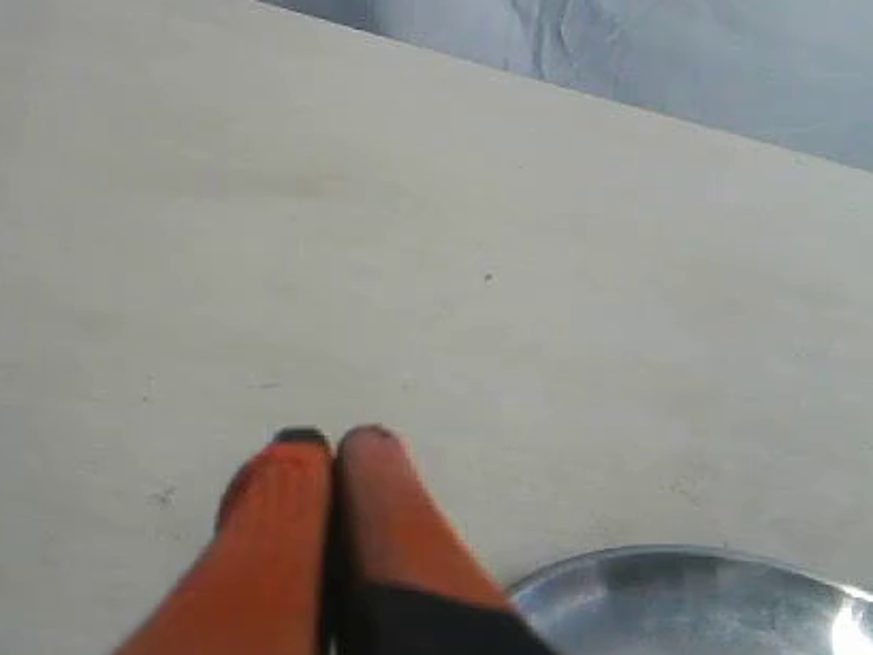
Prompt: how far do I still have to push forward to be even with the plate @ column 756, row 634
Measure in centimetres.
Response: Approximately 15.8 cm.

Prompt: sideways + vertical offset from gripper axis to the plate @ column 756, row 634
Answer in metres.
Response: Right: 0.129 m / down: 0.159 m.

